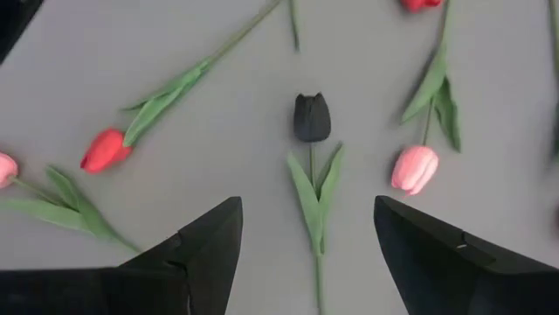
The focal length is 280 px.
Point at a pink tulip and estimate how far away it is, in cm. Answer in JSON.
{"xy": [417, 160], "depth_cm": 25.5}
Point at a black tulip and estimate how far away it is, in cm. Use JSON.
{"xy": [311, 119], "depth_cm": 25.5}
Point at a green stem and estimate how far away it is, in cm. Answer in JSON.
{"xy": [16, 180], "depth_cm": 26.9}
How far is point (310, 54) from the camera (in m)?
0.284
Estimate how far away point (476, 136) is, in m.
0.283
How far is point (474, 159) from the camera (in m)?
0.282
